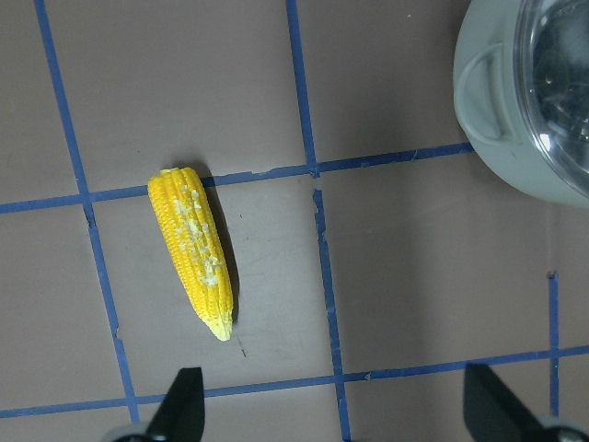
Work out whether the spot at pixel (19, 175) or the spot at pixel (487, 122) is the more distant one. the spot at pixel (19, 175)
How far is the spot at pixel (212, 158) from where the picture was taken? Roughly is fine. 0.43 m
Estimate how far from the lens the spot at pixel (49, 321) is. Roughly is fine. 0.47 m
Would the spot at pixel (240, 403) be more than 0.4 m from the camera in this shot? yes
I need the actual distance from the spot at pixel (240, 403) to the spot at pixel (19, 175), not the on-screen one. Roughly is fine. 0.34 m
